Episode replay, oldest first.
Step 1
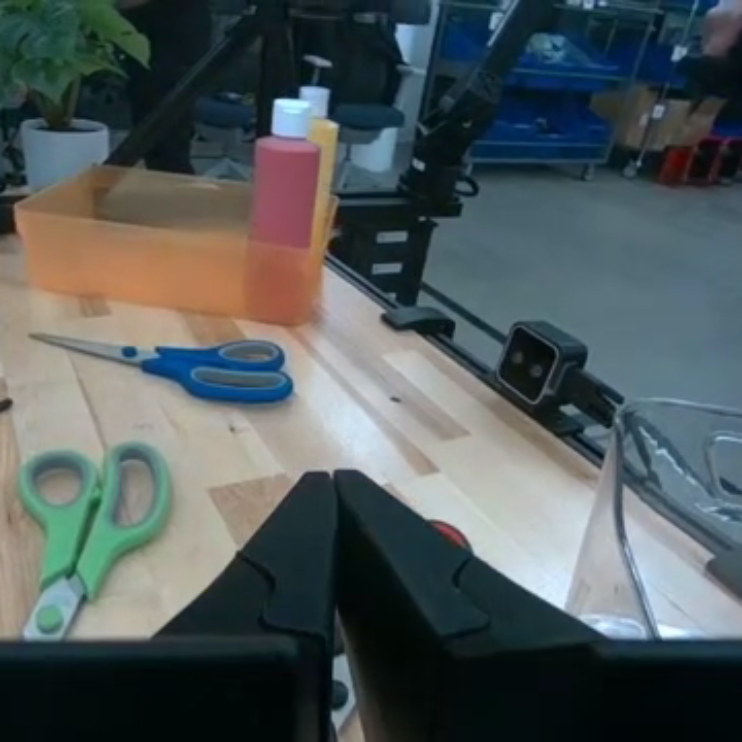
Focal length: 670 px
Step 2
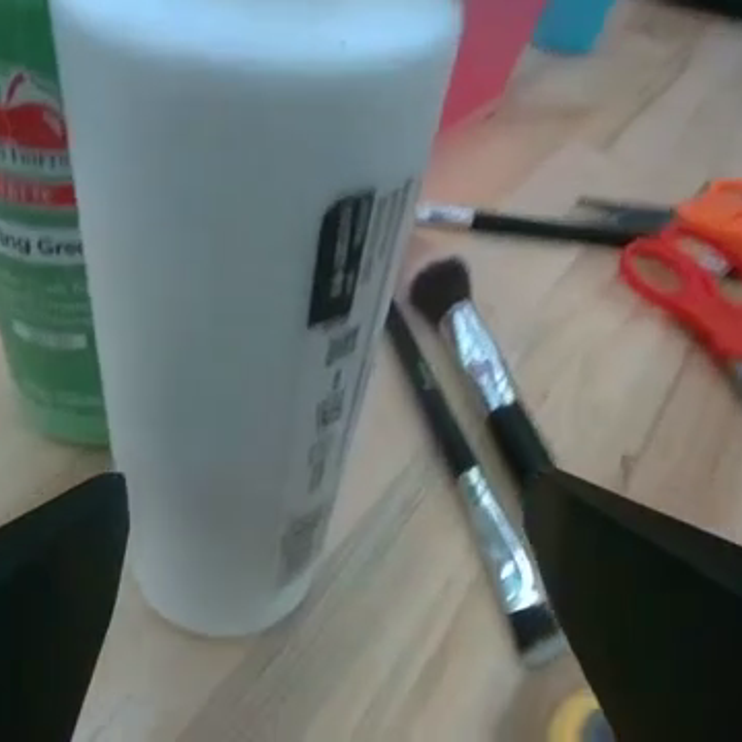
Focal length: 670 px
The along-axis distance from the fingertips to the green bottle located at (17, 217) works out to 4.6 cm.
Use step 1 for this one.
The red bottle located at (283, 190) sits 41.4 cm from the gripper's fingertips.
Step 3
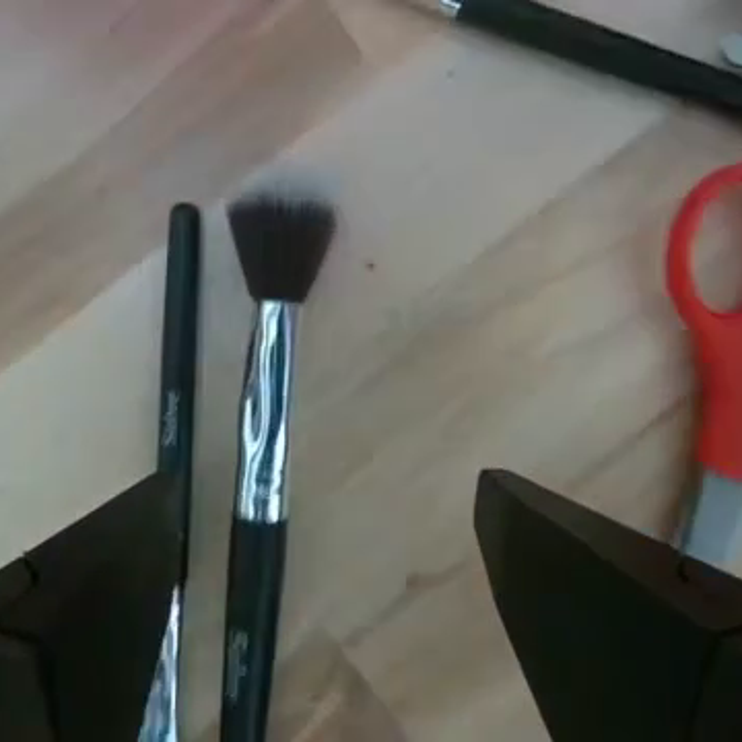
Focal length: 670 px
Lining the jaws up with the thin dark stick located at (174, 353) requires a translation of 3.3 cm to the left and 1.1 cm up.
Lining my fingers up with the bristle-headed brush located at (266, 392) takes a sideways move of 1.3 cm to the left.
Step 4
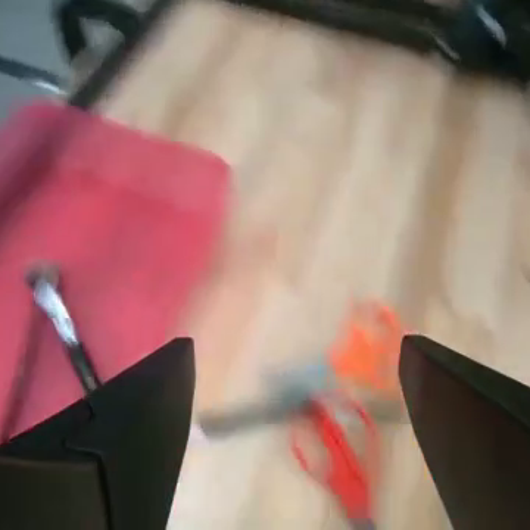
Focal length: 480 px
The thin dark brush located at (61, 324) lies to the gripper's left.
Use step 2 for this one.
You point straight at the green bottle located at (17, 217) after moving 6.5 cm to the left and 3.9 cm up.
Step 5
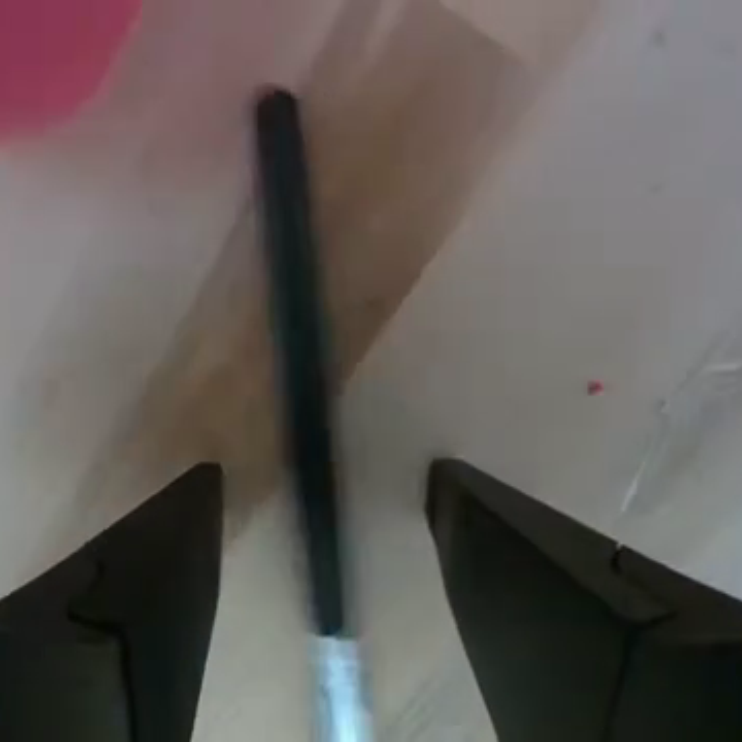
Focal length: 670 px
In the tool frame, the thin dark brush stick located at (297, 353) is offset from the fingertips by 0.7 cm to the left, 2.7 cm up and 0.8 cm back.
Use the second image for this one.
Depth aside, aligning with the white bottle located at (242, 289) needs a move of 1.5 cm to the left and 3.7 cm up.
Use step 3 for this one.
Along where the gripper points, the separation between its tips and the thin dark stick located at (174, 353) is 3.9 cm.
